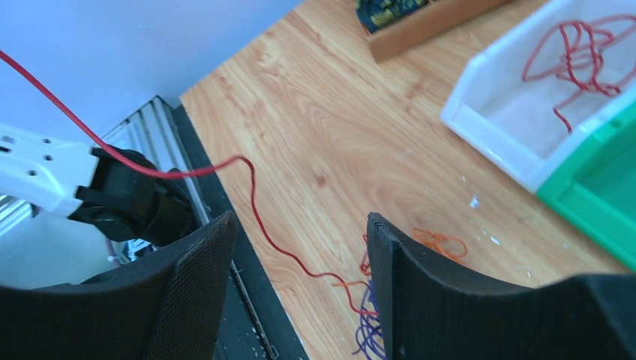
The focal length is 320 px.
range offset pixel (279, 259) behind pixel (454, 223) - 0.05 m
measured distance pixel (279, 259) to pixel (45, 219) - 0.49 m
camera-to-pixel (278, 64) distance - 0.54 m
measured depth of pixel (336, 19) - 0.54 m
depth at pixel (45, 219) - 0.57 m
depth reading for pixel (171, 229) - 0.41 m
